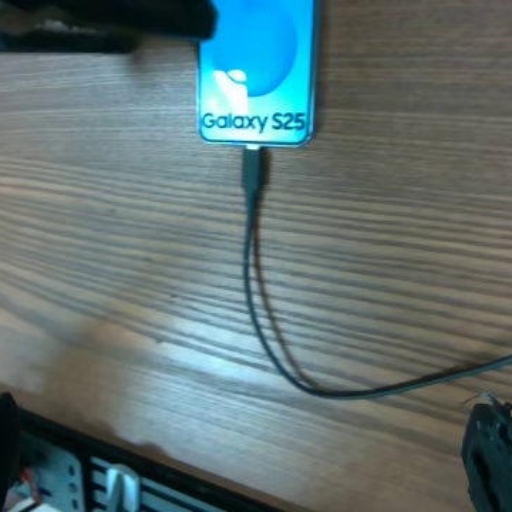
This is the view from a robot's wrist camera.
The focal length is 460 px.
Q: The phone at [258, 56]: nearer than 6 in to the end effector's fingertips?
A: Nope.
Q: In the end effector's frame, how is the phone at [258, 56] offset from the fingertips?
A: Right: 0.3 in, up: 2.6 in, forward: 7.7 in.
